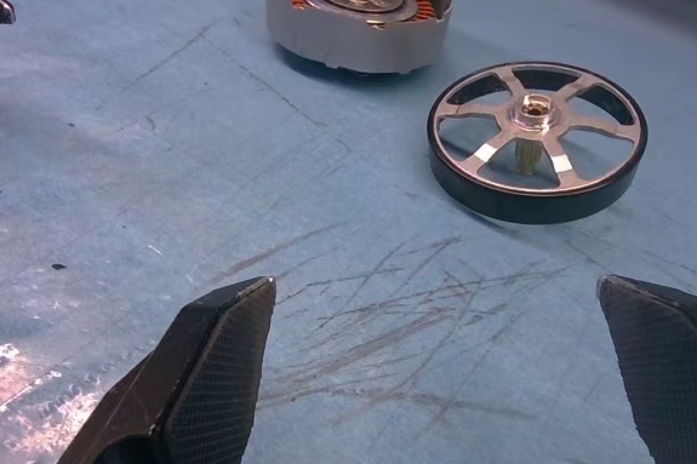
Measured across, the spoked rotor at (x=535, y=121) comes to 0.08m.
